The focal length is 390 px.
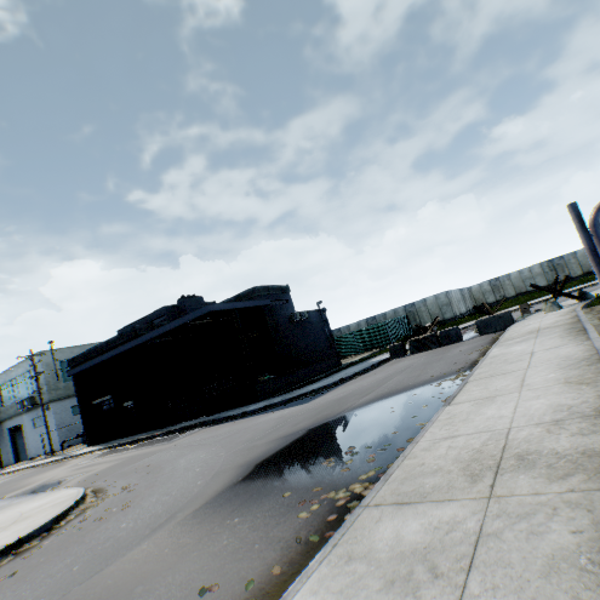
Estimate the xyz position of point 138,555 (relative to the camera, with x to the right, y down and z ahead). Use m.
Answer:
(-2.26, 3.64, 5.78)

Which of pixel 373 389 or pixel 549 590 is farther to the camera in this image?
pixel 373 389

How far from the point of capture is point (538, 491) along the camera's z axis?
3.33 meters

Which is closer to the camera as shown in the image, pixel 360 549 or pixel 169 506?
pixel 360 549

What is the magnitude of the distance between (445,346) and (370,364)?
4441 millimetres

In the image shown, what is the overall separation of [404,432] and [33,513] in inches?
400

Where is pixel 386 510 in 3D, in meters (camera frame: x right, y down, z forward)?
(0.91, 2.19, 4.00)

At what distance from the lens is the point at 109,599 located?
4.74 metres

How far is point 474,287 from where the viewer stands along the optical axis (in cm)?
4906

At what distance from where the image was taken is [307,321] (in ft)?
99.3

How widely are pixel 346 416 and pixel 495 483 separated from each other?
713 cm

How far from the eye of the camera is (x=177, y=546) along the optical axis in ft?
18.5

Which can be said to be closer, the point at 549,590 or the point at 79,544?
the point at 549,590

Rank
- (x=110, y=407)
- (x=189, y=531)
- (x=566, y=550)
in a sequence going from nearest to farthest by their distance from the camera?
(x=566, y=550)
(x=189, y=531)
(x=110, y=407)

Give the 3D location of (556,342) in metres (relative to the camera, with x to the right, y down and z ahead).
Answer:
(6.91, 1.16, 9.93)

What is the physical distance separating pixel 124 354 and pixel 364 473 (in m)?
26.6

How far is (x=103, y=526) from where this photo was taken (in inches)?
314

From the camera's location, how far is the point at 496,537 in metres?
2.93

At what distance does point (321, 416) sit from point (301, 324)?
1762 cm

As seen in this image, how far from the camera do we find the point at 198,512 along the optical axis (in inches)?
269

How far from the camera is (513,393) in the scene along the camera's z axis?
6621 millimetres

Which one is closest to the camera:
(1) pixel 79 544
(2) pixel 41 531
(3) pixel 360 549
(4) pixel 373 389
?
(3) pixel 360 549

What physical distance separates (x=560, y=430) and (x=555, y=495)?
5.01 feet
